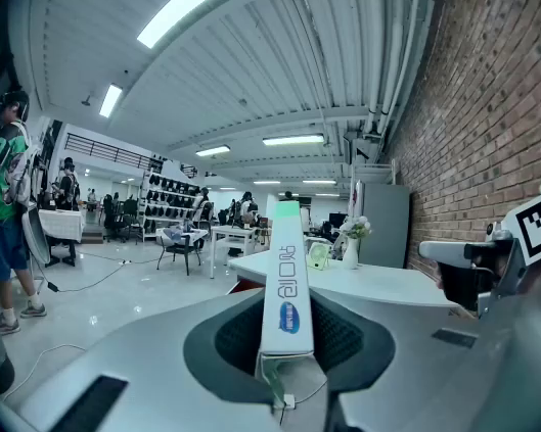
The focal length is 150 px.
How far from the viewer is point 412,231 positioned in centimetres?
121.7

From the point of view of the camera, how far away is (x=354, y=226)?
903 millimetres

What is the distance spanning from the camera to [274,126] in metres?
2.584

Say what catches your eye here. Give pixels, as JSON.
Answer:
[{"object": "narrow white box", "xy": [287, 289]}]

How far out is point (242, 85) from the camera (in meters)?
1.850

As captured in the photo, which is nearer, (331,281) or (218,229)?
(331,281)

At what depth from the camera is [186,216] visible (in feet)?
15.643

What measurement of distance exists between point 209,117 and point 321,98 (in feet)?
7.326

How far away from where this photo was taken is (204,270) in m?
2.542

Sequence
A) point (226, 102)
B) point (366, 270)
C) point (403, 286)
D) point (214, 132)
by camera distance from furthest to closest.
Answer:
point (214, 132)
point (226, 102)
point (366, 270)
point (403, 286)

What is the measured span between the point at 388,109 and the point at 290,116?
157.1cm

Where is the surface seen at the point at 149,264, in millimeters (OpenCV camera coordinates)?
(-2121, 848, 2315)

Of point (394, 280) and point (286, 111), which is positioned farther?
point (286, 111)

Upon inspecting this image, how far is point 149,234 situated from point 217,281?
9.800 feet

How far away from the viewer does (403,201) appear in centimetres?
125.7

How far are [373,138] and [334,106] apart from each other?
2.795ft

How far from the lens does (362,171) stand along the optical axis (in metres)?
1.980

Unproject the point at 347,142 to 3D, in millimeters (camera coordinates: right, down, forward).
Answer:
(1432, -1395, 2521)
